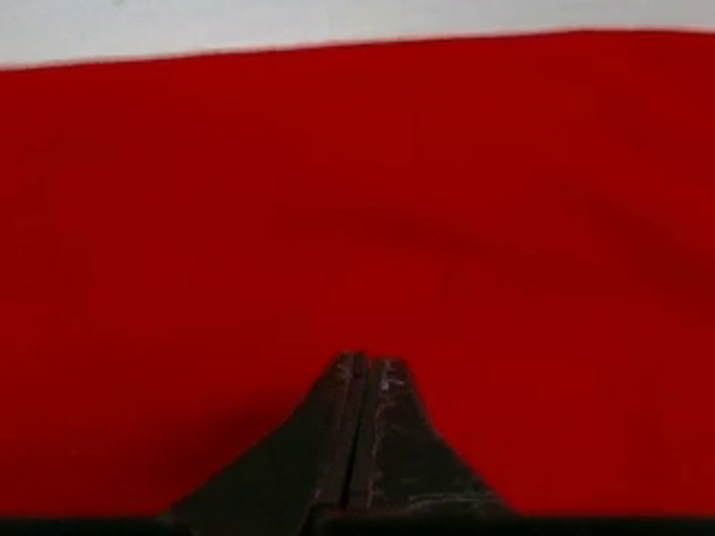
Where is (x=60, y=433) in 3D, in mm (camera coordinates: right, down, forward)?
(-65, 36, 193)

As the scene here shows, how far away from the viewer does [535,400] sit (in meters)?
0.216

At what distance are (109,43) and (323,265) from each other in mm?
73

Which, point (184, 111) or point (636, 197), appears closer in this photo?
point (184, 111)

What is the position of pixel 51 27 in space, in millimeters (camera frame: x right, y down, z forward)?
(-71, -56, 204)

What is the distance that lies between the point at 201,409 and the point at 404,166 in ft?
0.247

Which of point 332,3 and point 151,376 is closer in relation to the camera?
point 151,376

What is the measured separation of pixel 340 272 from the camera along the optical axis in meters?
0.208

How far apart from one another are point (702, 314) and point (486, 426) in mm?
68

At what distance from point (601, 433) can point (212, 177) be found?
11.6 cm

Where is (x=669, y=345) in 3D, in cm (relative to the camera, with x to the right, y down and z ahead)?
(8.3, 2.0, 22.5)

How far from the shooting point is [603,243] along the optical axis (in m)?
0.222

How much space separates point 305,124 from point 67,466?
0.311 ft

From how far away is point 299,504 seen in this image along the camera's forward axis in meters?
0.084

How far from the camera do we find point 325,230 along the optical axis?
0.208 m

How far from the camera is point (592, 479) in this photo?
0.716 feet

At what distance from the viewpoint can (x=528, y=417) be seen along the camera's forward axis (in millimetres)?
216

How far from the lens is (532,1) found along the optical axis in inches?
9.12

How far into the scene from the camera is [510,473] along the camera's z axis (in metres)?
0.214

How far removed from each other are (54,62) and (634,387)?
163 mm

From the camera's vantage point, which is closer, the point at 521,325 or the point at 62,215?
the point at 62,215
